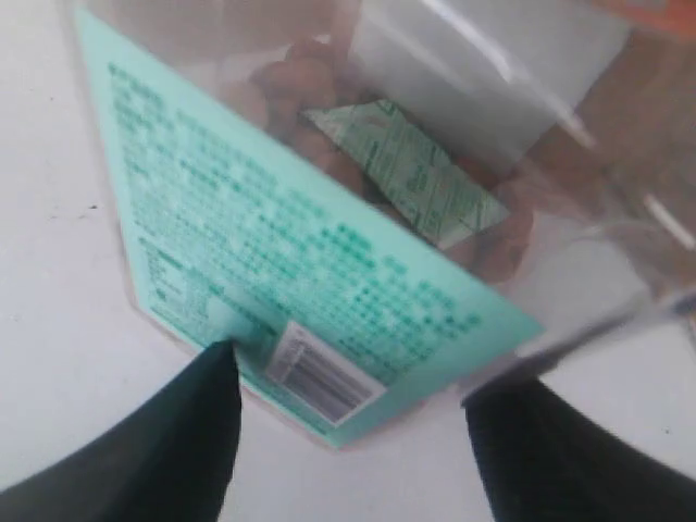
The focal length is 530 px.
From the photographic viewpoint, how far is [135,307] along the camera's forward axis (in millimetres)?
158

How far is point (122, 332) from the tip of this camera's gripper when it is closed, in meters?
0.07

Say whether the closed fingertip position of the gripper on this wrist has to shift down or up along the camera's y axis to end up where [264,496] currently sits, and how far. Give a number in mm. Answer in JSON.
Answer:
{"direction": "down", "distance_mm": 37}

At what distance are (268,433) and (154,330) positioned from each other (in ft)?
0.14

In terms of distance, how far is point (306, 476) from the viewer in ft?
0.49

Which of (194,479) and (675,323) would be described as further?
(675,323)

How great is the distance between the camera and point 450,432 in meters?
0.16

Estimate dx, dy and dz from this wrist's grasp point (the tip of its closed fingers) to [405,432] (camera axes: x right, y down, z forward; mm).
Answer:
(16, 26, 41)

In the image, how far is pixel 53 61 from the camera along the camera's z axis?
0.19 metres

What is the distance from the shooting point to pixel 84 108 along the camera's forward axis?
0.18 meters

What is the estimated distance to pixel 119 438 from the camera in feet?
0.26

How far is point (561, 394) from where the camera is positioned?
0.588 feet

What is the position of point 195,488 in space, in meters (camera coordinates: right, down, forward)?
(-0.027, 0.046, 0.098)

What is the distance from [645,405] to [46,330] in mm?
191

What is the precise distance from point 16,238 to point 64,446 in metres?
0.06

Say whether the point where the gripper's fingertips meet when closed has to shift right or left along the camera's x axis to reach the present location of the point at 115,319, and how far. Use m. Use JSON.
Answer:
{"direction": "left", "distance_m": 0.068}

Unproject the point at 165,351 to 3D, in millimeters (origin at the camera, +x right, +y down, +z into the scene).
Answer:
(-52, 33, 154)

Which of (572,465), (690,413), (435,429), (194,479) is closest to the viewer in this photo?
(572,465)

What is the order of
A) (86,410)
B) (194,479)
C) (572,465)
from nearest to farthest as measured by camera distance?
(572,465)
(194,479)
(86,410)

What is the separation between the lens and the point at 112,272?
0.16 metres

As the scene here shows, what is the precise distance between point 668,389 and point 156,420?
0.18 meters

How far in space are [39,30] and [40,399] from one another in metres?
0.13

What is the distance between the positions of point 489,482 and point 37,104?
17.7cm

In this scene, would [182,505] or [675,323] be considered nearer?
[182,505]

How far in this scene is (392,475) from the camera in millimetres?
154

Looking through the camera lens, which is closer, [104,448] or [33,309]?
[104,448]

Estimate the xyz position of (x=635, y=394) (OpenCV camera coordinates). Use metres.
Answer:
(0.099, 0.054, 0.185)
